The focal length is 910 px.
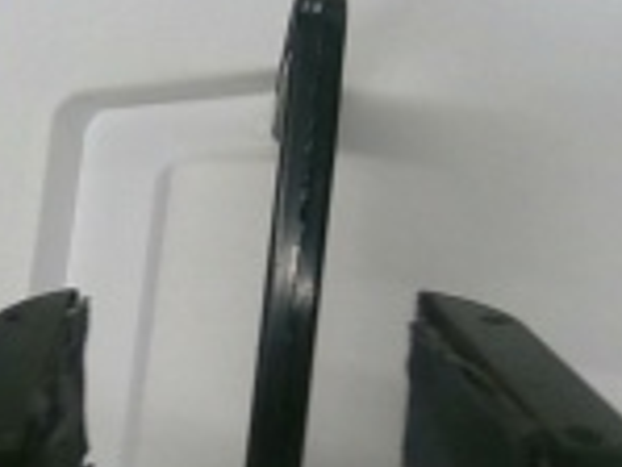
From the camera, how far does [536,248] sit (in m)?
0.279

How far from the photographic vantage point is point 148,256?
13.34 inches

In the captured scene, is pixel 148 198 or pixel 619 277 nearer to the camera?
pixel 619 277

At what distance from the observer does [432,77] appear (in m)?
0.306

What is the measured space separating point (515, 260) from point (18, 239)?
0.646 ft

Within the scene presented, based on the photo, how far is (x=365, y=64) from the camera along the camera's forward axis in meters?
0.316

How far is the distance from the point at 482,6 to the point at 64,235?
17.6 cm

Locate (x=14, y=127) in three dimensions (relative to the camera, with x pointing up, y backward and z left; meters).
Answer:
(0.046, -0.377, 0.126)

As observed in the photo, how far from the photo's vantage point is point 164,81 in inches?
13.78

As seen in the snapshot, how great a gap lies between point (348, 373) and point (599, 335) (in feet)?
0.244

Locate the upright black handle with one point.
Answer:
(285, 377)

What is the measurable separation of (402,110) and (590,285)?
0.082 meters

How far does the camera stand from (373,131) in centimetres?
30.9

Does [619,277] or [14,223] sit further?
[14,223]

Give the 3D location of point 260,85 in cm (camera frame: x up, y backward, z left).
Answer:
(5.3, -33.3, 1.9)

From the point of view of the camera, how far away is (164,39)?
1.162 ft

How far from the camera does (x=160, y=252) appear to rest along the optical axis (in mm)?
337
